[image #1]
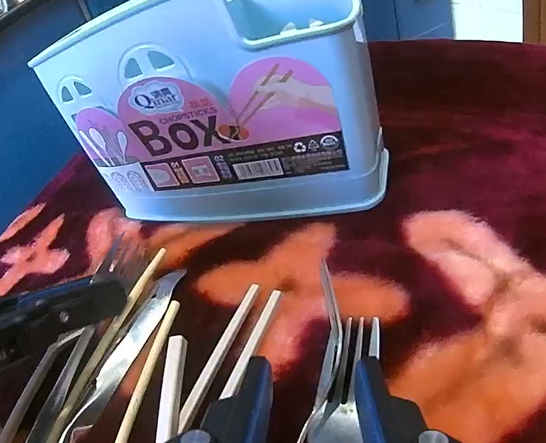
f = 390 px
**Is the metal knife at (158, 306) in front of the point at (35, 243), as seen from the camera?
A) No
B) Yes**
B

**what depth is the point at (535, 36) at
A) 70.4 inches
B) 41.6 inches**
B

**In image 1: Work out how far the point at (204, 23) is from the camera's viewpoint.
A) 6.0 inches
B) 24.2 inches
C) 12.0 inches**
A

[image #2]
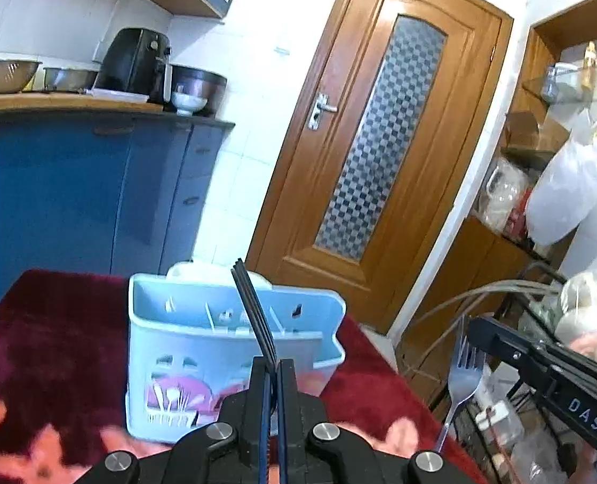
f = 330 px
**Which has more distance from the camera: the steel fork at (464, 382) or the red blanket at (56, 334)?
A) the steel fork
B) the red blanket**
B

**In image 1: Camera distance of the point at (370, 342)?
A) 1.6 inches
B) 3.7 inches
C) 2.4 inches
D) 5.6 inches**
D

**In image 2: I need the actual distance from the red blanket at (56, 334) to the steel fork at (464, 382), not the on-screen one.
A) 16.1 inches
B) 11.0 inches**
A

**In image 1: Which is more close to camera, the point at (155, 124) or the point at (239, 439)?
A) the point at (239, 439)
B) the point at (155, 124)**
A

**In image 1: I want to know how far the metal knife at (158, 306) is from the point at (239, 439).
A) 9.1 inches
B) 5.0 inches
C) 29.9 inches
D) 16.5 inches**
B

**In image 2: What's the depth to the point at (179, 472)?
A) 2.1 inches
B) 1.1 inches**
A

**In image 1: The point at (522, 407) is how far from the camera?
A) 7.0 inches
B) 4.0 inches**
B

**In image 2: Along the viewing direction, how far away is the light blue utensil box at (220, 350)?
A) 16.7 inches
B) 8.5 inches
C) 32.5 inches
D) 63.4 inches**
B

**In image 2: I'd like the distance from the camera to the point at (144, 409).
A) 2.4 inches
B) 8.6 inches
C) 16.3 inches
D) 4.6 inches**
B

